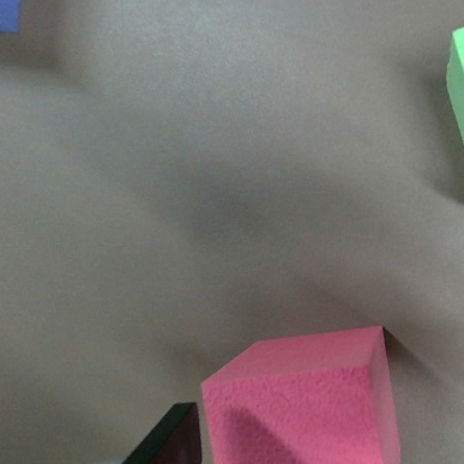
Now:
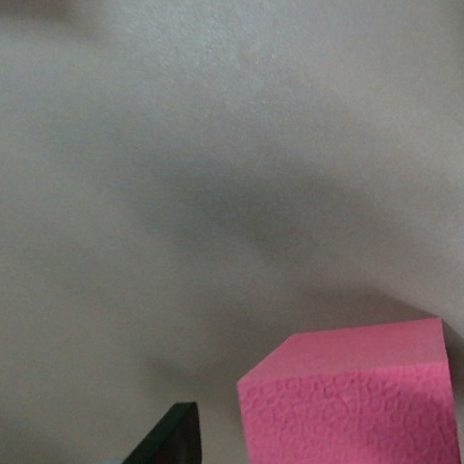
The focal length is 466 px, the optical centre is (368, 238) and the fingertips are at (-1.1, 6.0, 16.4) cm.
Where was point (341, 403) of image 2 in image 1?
[284, 400]
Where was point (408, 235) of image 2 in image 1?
[355, 253]
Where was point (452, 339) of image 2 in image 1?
[393, 342]
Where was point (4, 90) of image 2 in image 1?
[4, 131]
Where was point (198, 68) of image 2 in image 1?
[172, 112]
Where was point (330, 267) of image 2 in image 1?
[295, 278]
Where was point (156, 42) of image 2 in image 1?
[136, 90]
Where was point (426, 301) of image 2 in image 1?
[372, 308]
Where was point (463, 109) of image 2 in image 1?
[399, 147]
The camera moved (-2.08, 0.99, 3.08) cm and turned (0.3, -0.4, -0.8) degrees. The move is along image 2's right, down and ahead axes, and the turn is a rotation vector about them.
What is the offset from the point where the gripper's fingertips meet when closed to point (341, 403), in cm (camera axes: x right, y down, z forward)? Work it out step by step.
Same point in image 1: (284, 400)
Lens distortion: small
With the camera's turn undone = (284, 400) rotated by (-0.3, 0.4, 0.8) degrees = (285, 401)
Disparity in x = 285 - 341 = -56 px
Pixels from centre = 285 - 368 = -83 px
Depth = (focal length * move right - pixels from centre * move ahead) / disparity = (466 * (-2.08) - (-83) * 3.08) / (-56) = (-969.28 - (-255.64)) / (-56) = -713.64 / (-56) = 12.7 cm
Right of the camera = (x - centre x) * depth / focal length = (341 - 368) * 12.7 / 466 = -0.7 cm
Down from the camera = (y - centre y) * depth / focal length = (403 - 238) * 12.7 / 466 = 4.5 cm
From the fingertips = (right, down, depth) - fingertips = (-0.7, 4.5, 12.7) - (-1.1, 6.0, 16.4) = (0.4, -1.5, -3.7) cm
Between the fingers? no
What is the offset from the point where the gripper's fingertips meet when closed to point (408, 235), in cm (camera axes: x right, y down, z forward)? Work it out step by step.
Same point in image 1: (355, 253)
Lens distortion: small
With the camera's turn undone = (355, 253) rotated by (-0.3, 0.4, 0.8) degrees = (358, 255)
Disparity in x = 358 - 408 = -50 px
Pixels from centre = 358 - 368 = -10 px
Depth = (focal length * move right - pixels from centre * move ahead) / disparity = (466 * (-2.08) - (-10) * 3.08) / (-50) = (-969.28 - (-30.8)) / (-50) = -938.48 / (-50) = 18.8 cm
Right of the camera = (x - centre x) * depth / focal length = (408 - 368) * 18.8 / 466 = 1.6 cm
Down from the camera = (y - centre y) * depth / focal length = (235 - 238) * 18.8 / 466 = -0.1 cm
From the fingertips = (right, down, depth) - fingertips = (1.6, -0.1, 18.8) - (-1.1, 6.0, 16.4) = (2.7, -6.1, 2.4) cm
Between the fingers? no
